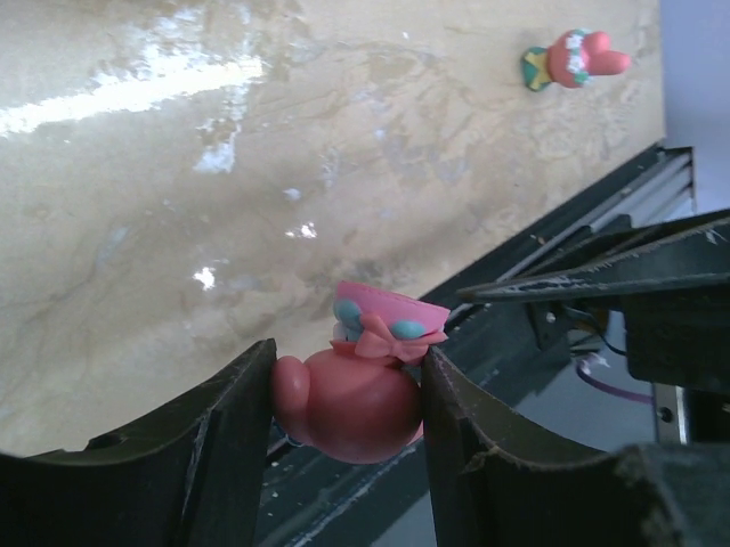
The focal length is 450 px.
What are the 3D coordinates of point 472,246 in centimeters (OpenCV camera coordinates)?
(8.3, -2.5, 36.7)

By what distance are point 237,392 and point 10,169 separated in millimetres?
167

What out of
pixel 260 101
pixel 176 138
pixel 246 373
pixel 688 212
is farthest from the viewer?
pixel 688 212

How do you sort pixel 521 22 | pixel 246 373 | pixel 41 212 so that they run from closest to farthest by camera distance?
pixel 246 373 → pixel 41 212 → pixel 521 22

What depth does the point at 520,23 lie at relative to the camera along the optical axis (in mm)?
368

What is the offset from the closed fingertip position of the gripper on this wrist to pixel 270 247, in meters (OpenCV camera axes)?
(-0.051, -0.042, 0.113)

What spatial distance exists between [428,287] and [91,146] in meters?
0.23

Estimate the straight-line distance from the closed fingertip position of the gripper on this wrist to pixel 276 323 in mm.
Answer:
132

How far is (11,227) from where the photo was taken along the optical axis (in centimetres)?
18.9

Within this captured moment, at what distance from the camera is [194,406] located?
0.296ft

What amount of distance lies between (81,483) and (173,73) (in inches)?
8.76

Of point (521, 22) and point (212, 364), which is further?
point (521, 22)

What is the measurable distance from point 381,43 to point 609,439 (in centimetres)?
52.4

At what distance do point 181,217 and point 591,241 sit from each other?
0.20 metres

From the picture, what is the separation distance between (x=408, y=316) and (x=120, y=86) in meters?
0.18

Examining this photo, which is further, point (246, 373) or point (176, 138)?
point (176, 138)

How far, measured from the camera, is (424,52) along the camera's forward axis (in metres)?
0.31

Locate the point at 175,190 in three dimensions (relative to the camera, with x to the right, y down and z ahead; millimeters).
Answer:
(-101, -44, 226)

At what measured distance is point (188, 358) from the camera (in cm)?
24.1

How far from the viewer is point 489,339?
387mm

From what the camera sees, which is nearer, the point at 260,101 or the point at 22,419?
the point at 22,419

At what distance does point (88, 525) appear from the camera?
5.2 centimetres

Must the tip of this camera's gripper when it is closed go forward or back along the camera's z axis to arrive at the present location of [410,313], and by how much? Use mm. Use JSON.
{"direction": "back", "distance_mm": 19}

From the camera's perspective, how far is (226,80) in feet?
0.77

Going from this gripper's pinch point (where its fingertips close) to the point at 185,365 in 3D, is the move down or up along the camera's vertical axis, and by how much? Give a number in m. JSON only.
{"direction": "down", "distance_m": 0.024}

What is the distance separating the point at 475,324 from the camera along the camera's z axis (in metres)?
0.38

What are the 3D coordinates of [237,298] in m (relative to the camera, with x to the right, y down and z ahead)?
(-0.077, 0.012, 0.253)
